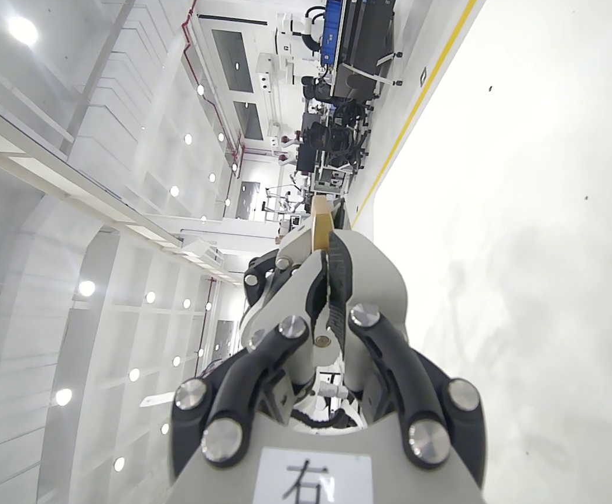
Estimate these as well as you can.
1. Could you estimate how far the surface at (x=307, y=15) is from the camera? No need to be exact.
3.33 metres
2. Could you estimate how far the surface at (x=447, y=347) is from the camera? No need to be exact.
0.29 metres
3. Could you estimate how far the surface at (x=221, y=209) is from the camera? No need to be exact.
7.30 metres
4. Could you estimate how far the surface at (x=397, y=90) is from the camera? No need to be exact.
2.93 metres
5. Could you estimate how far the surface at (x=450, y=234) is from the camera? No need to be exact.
0.30 metres
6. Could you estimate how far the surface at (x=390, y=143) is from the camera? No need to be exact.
3.12 metres
